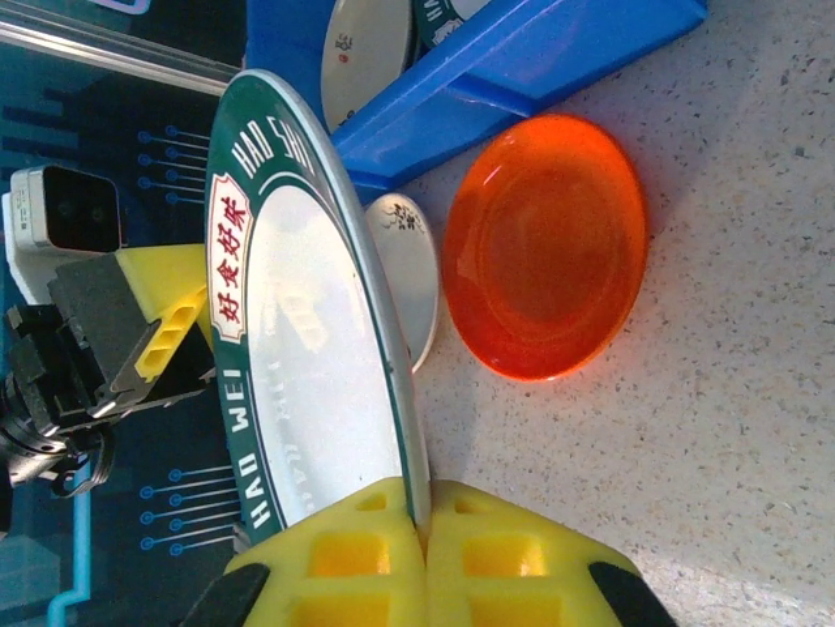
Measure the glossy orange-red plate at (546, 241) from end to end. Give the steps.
Actual span ≈ 14.6 cm
Endpoints: (519, 379), (572, 117)
Apparent span = √((572 − 519)² + (379 − 117)²) = 267 px
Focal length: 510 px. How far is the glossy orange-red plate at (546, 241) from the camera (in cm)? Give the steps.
Depth = focal length × actual span ÷ apparent span = 510 × 14.6 ÷ 267 = 27.9 cm
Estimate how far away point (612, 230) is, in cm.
26.3
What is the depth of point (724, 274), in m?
0.223
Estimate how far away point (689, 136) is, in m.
0.236
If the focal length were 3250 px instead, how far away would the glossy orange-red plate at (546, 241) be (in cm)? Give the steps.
Depth = focal length × actual span ÷ apparent span = 3250 × 14.6 ÷ 267 = 177.7 cm
